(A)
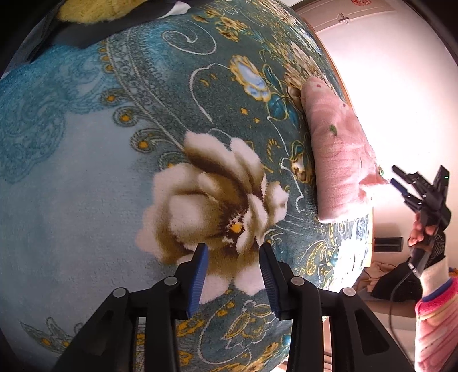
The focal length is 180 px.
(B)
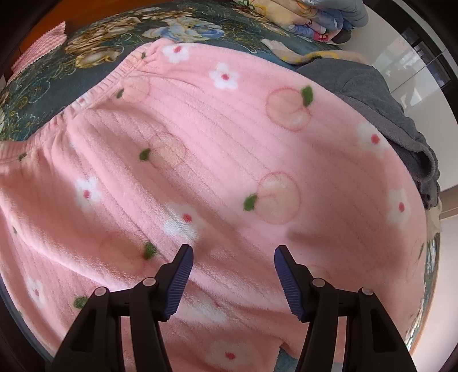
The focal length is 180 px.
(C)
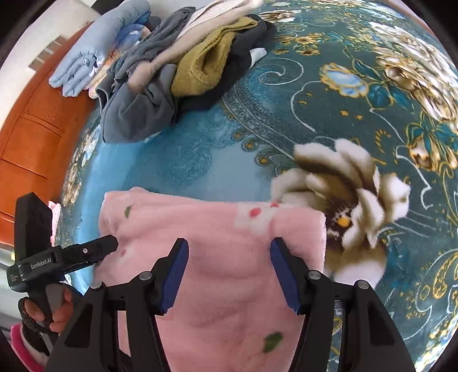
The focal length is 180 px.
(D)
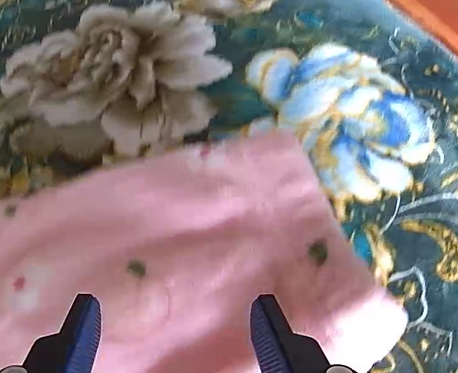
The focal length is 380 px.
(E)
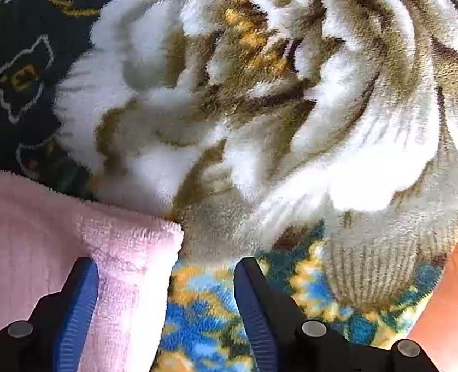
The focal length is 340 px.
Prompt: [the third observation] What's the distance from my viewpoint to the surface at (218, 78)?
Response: 21.3 cm from the camera.

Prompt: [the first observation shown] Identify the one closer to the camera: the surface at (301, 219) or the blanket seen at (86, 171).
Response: The blanket seen at (86, 171) is nearer.

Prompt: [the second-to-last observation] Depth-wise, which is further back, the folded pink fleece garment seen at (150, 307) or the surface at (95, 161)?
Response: My answer is the surface at (95, 161).

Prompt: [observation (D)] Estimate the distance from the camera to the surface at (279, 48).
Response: That's 37.5 cm.

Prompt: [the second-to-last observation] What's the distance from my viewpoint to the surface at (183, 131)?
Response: I'd say 32.4 cm.

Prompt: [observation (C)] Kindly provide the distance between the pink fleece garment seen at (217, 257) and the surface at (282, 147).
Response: Somewhere around 13.6 cm.

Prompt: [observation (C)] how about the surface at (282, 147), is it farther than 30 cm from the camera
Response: no

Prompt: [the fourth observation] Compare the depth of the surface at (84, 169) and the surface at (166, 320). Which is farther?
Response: The surface at (84, 169) is farther.

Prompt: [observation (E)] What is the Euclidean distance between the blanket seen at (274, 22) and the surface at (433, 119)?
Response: roughly 8.4 cm

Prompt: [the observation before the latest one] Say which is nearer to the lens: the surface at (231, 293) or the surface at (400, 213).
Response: Should be the surface at (231, 293).

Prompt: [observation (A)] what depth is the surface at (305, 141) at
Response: I'd say 25.7 cm.

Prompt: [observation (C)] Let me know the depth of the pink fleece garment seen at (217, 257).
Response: Depth: 13.3 cm.

